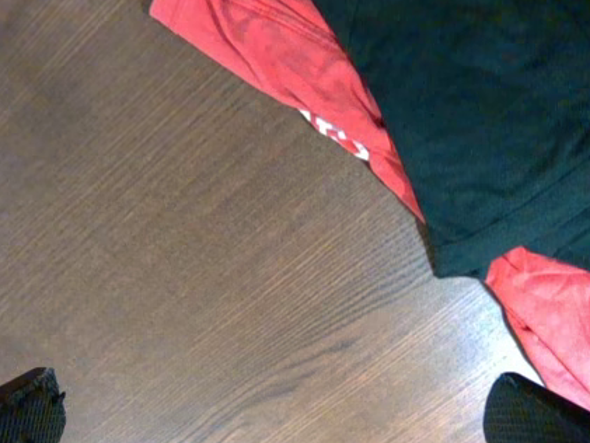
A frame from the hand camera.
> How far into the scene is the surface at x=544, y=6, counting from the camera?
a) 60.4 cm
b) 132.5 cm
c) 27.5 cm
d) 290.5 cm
c)
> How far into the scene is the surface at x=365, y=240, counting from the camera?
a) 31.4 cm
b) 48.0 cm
a)
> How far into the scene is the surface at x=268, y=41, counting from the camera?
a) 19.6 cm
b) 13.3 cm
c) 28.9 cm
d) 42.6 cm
c)
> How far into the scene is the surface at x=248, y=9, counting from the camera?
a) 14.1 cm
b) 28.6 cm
b)
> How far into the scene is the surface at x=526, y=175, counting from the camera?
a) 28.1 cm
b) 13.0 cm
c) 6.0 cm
a)
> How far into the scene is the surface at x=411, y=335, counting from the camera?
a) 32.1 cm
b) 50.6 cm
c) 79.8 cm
a)
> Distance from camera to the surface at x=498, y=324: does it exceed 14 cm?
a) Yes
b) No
a)
